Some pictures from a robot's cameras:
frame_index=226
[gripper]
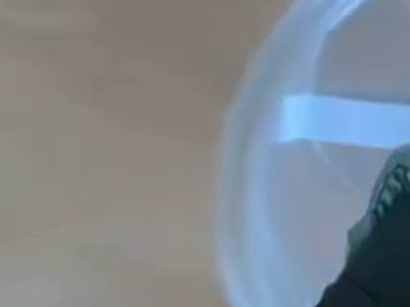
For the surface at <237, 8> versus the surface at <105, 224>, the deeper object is the surface at <105, 224>.
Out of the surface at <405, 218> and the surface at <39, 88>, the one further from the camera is the surface at <39, 88>.
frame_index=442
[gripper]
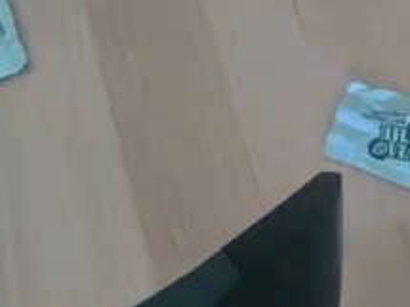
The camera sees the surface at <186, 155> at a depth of 248mm.
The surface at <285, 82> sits 243mm from the camera.
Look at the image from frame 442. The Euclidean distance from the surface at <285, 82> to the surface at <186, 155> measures 47mm.
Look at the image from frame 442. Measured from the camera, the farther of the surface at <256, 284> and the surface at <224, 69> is the surface at <224, 69>.
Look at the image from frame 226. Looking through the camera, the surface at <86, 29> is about 145mm away.
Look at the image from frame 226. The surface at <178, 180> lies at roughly 161mm from the camera.
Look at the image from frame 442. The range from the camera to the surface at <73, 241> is 252mm.
